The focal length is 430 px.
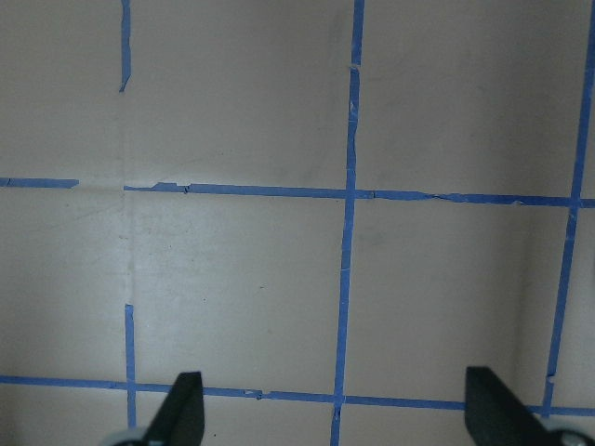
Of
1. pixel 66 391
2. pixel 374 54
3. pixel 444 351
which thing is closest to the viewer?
pixel 374 54

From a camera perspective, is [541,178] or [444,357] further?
[444,357]

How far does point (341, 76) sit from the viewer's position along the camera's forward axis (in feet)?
1.477

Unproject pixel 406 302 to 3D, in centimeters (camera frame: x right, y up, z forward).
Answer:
(11.9, -8.8, 48.2)

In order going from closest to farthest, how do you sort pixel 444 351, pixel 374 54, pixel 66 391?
pixel 374 54, pixel 444 351, pixel 66 391

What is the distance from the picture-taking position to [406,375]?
1.623 feet

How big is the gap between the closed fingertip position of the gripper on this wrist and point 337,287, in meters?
0.325

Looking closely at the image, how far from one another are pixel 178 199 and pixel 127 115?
10.4 centimetres

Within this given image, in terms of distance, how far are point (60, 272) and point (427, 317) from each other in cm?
42.0

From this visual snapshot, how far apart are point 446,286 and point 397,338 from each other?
80mm

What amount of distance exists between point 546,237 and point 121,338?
490 millimetres

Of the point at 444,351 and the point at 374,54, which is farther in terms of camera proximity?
the point at 444,351

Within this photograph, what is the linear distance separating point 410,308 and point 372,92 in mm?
238

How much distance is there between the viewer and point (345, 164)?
0.463 metres

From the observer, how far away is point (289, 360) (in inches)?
19.65

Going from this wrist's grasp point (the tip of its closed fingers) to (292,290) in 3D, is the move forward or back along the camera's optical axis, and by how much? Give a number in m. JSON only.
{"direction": "forward", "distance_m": 0.327}

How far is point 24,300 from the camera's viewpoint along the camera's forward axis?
505 mm

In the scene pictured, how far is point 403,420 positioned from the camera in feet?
1.649

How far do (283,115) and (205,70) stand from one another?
94 millimetres

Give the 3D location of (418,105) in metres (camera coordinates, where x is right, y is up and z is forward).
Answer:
(0.124, 0.123, 0.451)

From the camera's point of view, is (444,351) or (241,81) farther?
(444,351)

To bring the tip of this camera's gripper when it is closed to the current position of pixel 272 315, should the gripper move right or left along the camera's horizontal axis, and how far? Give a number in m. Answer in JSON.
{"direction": "left", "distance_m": 0.042}

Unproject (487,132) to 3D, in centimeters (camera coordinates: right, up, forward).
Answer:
(19.6, 9.5, 45.1)

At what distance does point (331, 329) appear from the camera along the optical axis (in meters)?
0.491

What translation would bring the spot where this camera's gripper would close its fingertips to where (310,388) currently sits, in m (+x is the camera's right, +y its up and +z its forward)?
(0.000, -0.135, 0.343)

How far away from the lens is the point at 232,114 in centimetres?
46.1

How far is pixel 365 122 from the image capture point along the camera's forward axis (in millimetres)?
456
